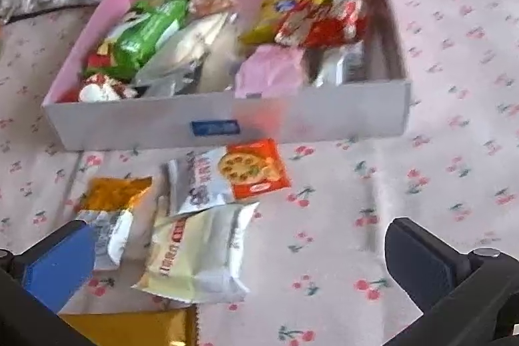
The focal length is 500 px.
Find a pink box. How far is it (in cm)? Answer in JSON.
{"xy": [227, 122], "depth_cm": 32.1}
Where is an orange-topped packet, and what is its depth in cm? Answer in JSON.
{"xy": [114, 202], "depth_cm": 30.1}
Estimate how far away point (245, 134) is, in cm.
32.6
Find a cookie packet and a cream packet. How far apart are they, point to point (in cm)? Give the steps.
Cookie packet: at (234, 175), depth ≈ 29.7 cm
Cream packet: at (204, 252), depth ≈ 25.2 cm
Difference across the image ≈ 3.8 cm
Depth difference = 29.7 − 25.2 = 4.5 cm
Straight-line distance = √(difference across the image² + depth difference²) = √(3.8² + 4.5²) = 5.9 cm
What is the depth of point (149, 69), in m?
0.36
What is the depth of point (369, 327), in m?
0.22
